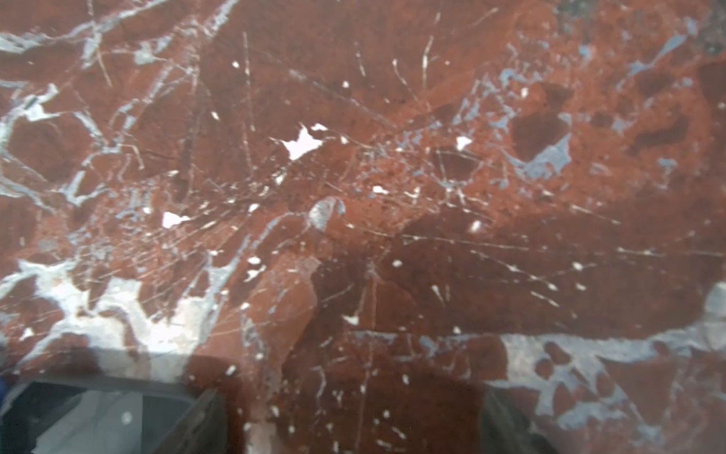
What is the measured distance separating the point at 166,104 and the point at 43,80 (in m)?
0.053

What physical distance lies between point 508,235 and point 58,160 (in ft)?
0.519

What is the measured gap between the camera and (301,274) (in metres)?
0.114

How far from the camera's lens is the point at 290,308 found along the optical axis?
0.373 feet

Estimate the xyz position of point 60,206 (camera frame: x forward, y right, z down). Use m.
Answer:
(0.124, -0.108, -0.007)

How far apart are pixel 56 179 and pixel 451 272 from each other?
0.142 m

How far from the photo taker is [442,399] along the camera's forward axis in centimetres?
10.7

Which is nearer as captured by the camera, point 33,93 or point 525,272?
point 525,272

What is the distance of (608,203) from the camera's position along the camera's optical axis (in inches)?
4.26

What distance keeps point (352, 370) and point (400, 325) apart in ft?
0.062

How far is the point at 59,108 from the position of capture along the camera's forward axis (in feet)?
0.421

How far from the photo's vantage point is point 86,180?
124 millimetres

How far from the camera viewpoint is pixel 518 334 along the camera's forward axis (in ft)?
0.351

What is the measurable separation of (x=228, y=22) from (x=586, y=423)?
16.4cm

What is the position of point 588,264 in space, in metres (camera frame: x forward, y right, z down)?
(0.107, 0.065, 0.010)

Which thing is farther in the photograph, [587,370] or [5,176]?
[5,176]

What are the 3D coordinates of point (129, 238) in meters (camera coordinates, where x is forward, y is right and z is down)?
(0.121, -0.080, 0.003)

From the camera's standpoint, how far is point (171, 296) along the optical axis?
0.117 metres

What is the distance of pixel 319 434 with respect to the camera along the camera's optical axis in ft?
0.359

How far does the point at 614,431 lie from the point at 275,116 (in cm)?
13.2
